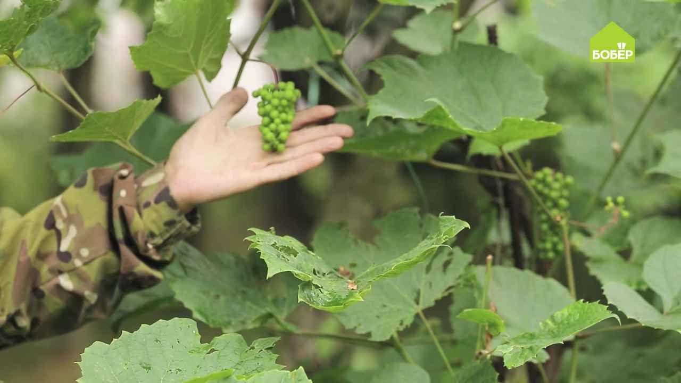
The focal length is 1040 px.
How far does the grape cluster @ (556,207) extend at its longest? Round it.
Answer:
10 centimeters.
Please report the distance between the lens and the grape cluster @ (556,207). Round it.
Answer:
114 centimeters.
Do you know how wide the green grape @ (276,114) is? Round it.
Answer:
4 centimeters.
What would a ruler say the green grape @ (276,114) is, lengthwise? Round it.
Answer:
7 centimeters.
